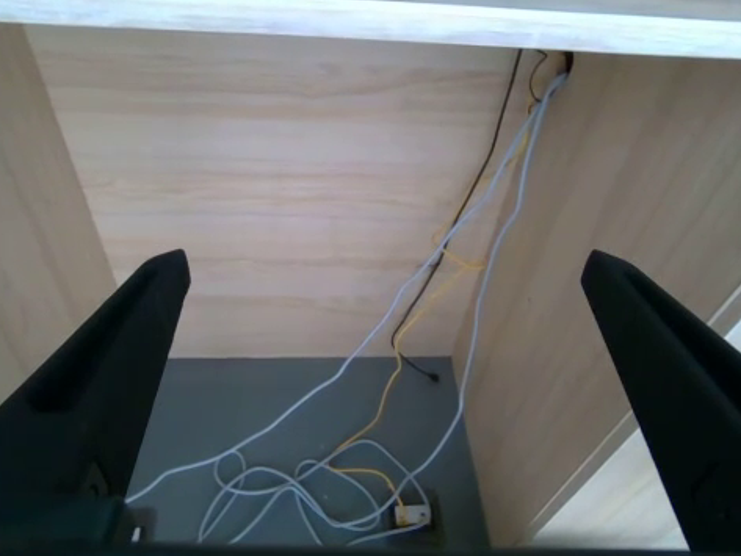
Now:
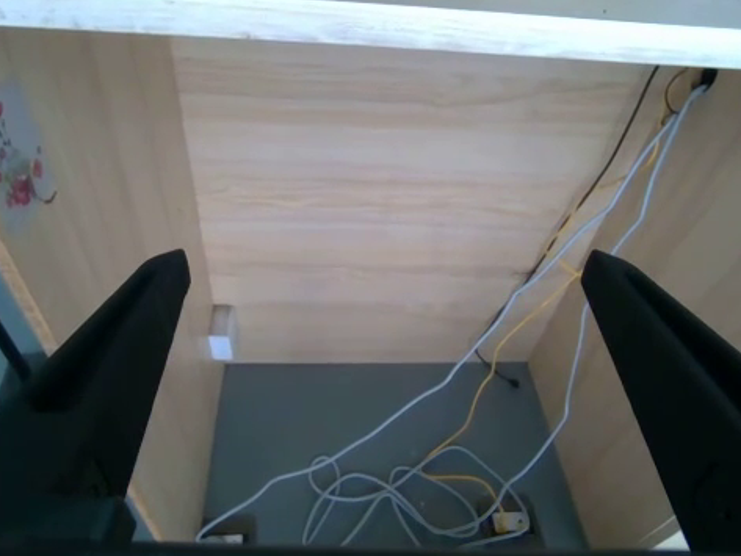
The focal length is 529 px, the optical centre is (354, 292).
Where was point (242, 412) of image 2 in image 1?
[157, 402]
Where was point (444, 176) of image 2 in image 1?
[327, 167]
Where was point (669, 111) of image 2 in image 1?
[534, 100]
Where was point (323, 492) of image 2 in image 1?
[225, 485]
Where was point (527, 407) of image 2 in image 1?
[444, 403]
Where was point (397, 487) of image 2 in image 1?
[300, 481]
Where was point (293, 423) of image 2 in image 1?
[207, 414]
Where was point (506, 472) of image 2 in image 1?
[411, 464]
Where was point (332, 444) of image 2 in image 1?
[243, 434]
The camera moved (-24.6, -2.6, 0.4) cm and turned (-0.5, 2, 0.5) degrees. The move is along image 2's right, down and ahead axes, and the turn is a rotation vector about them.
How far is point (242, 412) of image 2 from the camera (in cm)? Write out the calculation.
Same point in image 1: (157, 402)
Lens distortion: small
Corrected for the turn = (157, 402) rotated by (0.5, -2, -0.5) degrees = (137, 400)
Disparity in x = 137 - 242 = -105 px
Pixels from centre = 137 - 354 = -217 px
Depth = (focal length * move right - pixels from centre * move ahead) / disparity = (529 * (-24.6) - (-217) * 0.4) / (-105) = (-13013.4 - (-86.8)) / (-105) = -12926.6 / (-105) = 123.1 cm
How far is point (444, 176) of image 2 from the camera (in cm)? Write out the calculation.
Same point in image 1: (327, 167)
Lens distortion: small
Corrected for the turn = (327, 167) rotated by (0.5, -2, -0.5) degrees = (307, 162)
Disparity in x = 307 - 444 = -137 px
Pixels from centre = 307 - 354 = -47 px
Depth = (focal length * move right - pixels from centre * move ahead) / disparity = (529 * (-24.6) - (-47) * 0.4) / (-137) = (-13013.4 - (-18.8)) / (-137) = -12994.6 / (-137) = 94.9 cm
